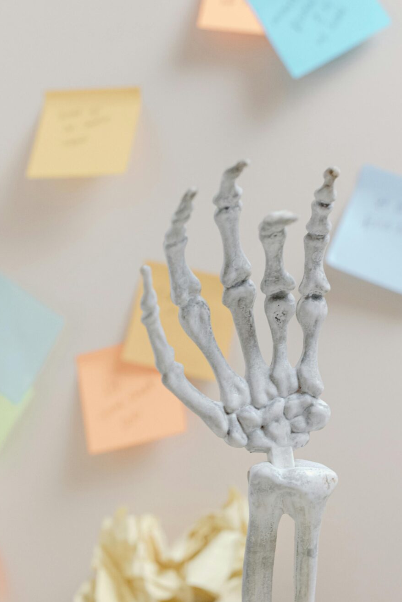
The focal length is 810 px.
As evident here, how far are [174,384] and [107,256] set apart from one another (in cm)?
41

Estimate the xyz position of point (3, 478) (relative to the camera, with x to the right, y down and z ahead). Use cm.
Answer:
(-20, 18, 83)

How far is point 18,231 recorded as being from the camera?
2.75ft

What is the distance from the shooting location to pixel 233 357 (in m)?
0.78

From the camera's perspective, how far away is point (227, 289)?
0.44 metres

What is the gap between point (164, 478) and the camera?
795 mm

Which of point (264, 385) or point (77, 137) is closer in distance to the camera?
point (264, 385)

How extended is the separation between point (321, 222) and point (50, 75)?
49 centimetres

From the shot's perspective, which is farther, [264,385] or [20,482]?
[20,482]

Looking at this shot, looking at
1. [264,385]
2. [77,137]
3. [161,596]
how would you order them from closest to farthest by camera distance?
1. [264,385]
2. [161,596]
3. [77,137]

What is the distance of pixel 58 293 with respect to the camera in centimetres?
82

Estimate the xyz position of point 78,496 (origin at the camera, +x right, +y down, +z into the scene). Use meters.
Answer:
(-0.12, 0.20, 0.82)

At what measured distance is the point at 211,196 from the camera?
2.64 feet

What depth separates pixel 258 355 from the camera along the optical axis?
17.6 inches

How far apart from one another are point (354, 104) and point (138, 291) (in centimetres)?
27

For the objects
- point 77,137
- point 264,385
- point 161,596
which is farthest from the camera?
point 77,137

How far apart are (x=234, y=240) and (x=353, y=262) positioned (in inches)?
13.3

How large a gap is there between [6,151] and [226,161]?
229 millimetres

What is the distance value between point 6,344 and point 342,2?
461mm

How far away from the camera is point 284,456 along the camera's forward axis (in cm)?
44

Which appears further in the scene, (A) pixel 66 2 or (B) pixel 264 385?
(A) pixel 66 2

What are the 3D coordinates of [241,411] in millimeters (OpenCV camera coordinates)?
(22, 60, 438)

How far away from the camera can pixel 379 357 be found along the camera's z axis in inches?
29.3
